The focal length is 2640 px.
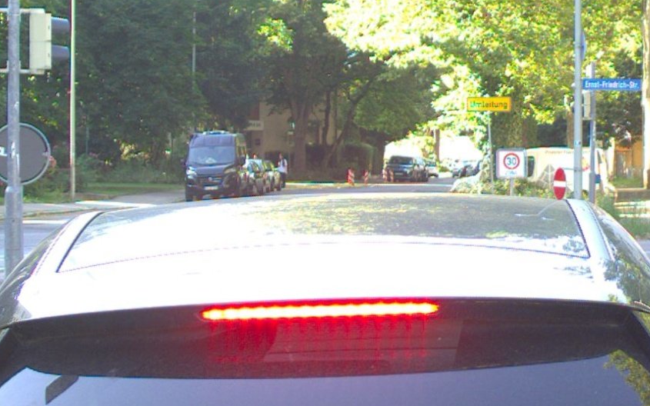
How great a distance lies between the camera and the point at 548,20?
65.1 metres

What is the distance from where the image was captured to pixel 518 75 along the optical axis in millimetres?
67274

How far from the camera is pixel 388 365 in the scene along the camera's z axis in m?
4.09

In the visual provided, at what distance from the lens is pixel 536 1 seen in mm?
65050

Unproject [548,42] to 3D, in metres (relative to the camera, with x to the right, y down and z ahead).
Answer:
(5.33, -3.80, 62.68)

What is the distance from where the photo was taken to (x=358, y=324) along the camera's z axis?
398 cm

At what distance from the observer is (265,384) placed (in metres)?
4.05

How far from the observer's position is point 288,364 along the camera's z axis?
13.6ft

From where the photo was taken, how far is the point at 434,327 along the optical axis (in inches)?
159

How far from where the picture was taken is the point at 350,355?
13.6 ft
